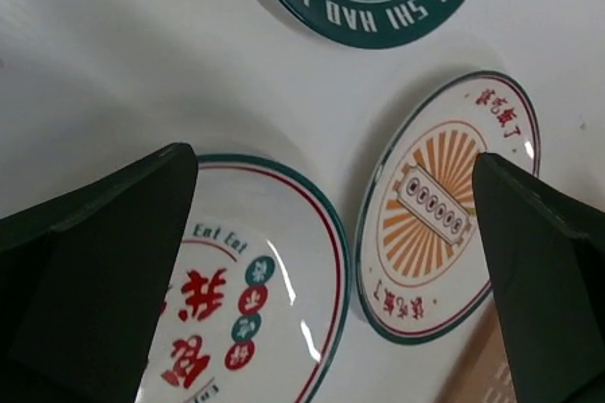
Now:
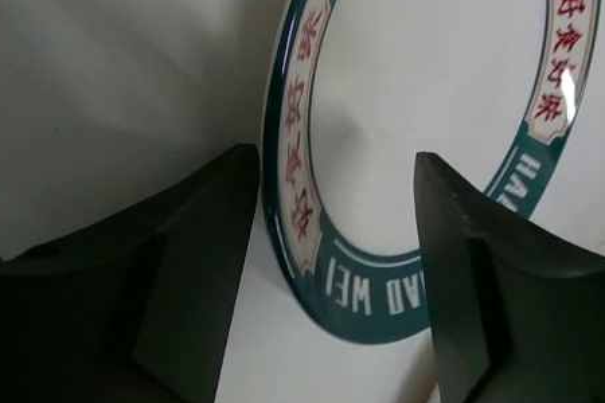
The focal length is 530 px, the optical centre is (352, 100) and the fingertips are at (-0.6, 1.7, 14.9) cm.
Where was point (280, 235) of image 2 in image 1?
out of view
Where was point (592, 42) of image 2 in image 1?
out of view
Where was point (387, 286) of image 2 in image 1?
[327, 3]
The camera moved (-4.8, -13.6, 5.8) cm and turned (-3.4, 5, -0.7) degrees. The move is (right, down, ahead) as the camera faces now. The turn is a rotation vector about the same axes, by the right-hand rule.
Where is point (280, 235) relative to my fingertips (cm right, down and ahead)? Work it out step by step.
Same point in image 1: out of view, so can't triangulate
Depth by eye ≈ 13.9 cm
Right of the camera = (x - centre x) * depth / focal length = (280 - 352) * 13.9 / 530 = -1.9 cm
Down from the camera = (y - centre y) * depth / focal length = (235 - 100) * 13.9 / 530 = 3.5 cm
Offset = (right, down, depth) - fingertips = (-1.9, 3.5, 13.9) - (-0.6, 1.7, 14.9) = (-1.3, 1.8, -1.0) cm
Between the fingers? yes
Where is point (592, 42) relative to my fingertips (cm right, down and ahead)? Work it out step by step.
Same point in image 1: out of view, so can't triangulate
Depth by eye ≈ 26.0 cm
Right of the camera = (x - centre x) * depth / focal length = (592 - 352) * 26.0 / 530 = 11.8 cm
Down from the camera = (y - centre y) * depth / focal length = (42 - 100) * 26.0 / 530 = -2.8 cm
Offset = (right, down, depth) - fingertips = (11.8, -2.8, 26.0) - (-0.6, 1.7, 14.9) = (12.4, -4.5, 11.1) cm
Between the fingers? no
